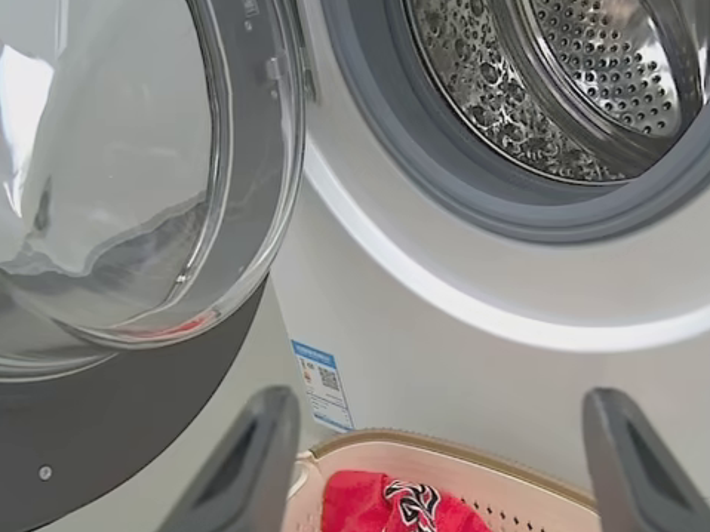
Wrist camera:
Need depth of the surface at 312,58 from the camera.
It's about 60.5 centimetres away.
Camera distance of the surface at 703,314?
48.1 centimetres from the camera.
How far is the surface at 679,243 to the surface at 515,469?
Around 21.0 centimetres.
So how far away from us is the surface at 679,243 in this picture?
48.3 centimetres.
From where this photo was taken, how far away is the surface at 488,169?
It's roughly 57.7 centimetres from the lens.
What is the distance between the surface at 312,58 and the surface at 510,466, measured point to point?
Close to 35.3 centimetres.
